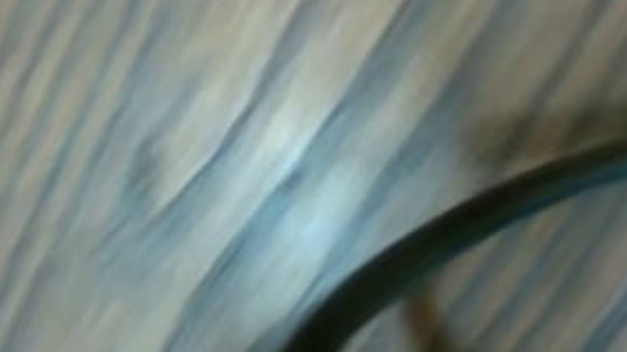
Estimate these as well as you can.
The spot at pixel (169, 60) has a depth from the camera of 10.4cm.
From the viewpoint of this photo, the spot at pixel (94, 118) is 10.7cm away.
From where the picture was taken, the spot at pixel (410, 140) is about 9.8cm away.
In this image, the depth of the spot at pixel (216, 71) is roughly 10.3cm.
Measured point to point, the spot at pixel (169, 60) and the spot at pixel (216, 71) are 0.7cm apart.
The spot at pixel (240, 326) lies at roughly 10.2cm from the camera.
